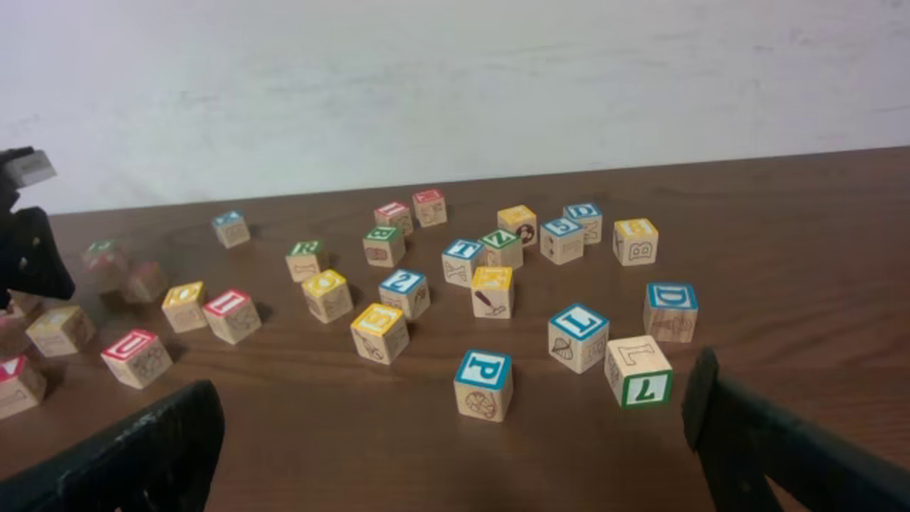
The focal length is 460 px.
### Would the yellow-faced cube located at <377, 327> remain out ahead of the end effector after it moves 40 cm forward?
nope

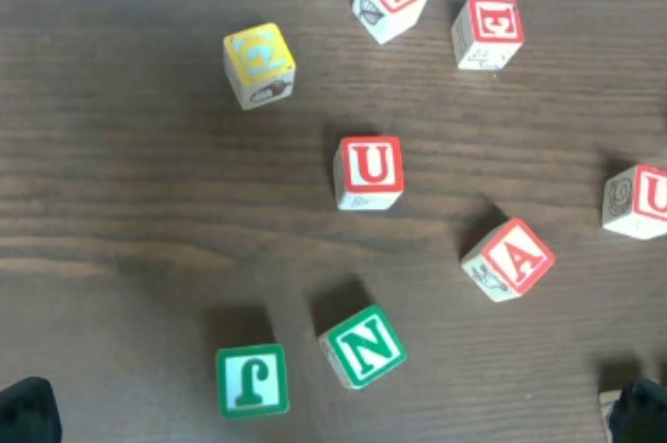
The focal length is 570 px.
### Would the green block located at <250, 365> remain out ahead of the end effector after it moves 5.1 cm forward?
yep

